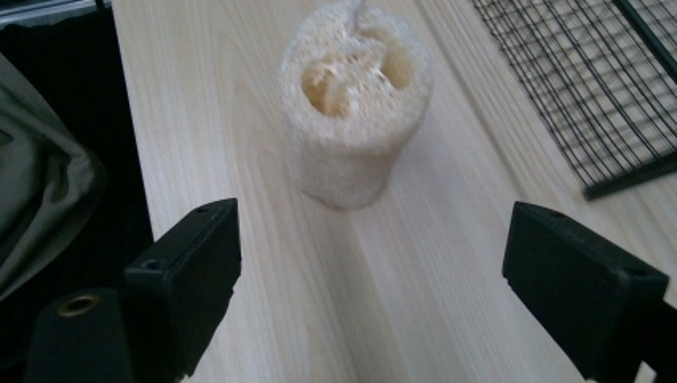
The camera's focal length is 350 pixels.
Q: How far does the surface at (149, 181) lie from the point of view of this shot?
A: 20 centimeters.
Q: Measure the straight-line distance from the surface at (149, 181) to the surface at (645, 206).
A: 29 centimeters.
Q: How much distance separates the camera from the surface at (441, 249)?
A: 19 centimeters.
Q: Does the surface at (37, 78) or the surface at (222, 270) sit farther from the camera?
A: The surface at (37, 78).
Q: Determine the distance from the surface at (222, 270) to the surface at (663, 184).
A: 25 centimeters.
